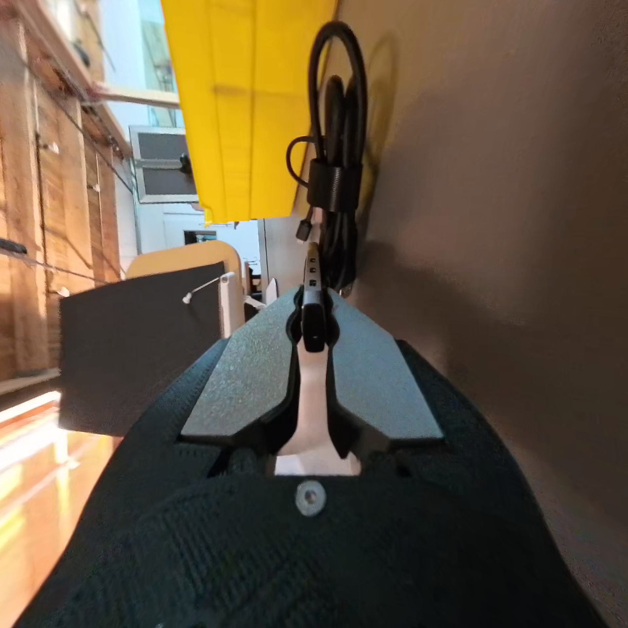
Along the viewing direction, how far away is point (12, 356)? Around 321.0 cm.
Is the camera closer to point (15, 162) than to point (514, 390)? No.
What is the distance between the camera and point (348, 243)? Around 15.0 cm.
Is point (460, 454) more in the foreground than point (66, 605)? No.
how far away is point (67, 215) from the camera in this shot Around 446.3 cm.
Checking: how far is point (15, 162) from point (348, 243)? Around 527.6 cm.
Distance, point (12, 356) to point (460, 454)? Around 489.0 cm.
